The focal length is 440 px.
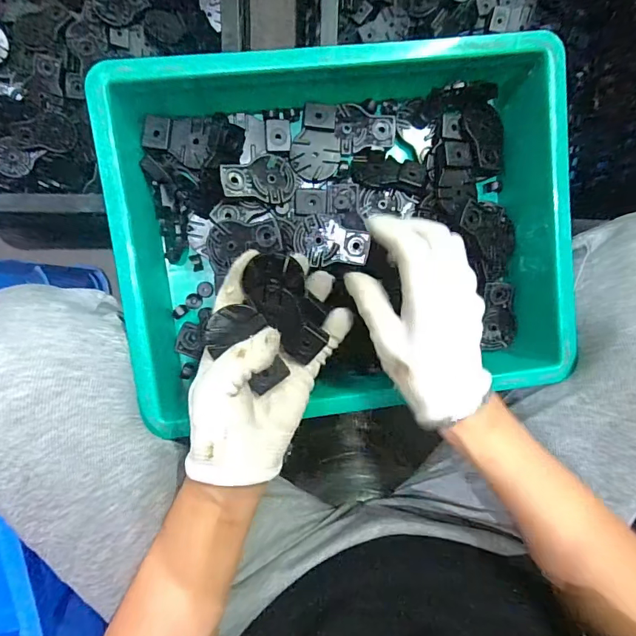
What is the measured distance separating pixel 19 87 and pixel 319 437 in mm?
586

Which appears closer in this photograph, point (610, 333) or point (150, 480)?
point (150, 480)

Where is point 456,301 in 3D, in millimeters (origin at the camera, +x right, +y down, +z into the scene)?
(94, -11, 302)

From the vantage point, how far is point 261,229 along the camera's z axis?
0.355 meters

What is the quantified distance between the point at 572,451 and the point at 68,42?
63.8 cm

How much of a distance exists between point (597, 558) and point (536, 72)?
1.148 ft

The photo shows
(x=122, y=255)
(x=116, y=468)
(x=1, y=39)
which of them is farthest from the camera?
(x=1, y=39)

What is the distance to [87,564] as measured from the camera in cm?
29.1

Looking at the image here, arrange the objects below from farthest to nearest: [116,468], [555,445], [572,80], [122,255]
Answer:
[572,80], [555,445], [122,255], [116,468]

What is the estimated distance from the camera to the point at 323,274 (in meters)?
0.321

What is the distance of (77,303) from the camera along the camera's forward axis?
0.995 feet

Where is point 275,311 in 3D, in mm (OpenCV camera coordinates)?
(-29, -4, 304)

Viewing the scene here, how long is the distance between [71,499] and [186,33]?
51.2cm

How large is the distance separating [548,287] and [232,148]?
0.285 metres

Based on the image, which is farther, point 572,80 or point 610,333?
point 572,80

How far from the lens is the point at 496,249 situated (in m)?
0.388

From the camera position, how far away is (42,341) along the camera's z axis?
0.869 ft

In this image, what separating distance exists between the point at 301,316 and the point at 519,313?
0.690 ft

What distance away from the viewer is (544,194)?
1.146 feet

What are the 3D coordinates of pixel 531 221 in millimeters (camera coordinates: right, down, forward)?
(178, -80, 367)

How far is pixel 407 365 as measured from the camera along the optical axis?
0.289 m

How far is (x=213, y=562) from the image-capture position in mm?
291

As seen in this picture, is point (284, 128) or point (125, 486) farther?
point (284, 128)
